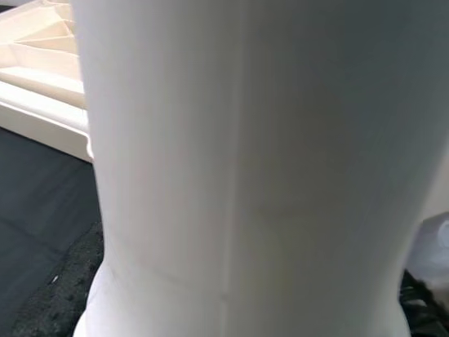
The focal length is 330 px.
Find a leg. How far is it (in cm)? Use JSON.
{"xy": [253, 197], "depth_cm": 4.9}
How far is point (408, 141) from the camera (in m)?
0.050
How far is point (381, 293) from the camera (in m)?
0.064
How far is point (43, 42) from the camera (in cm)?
46.7
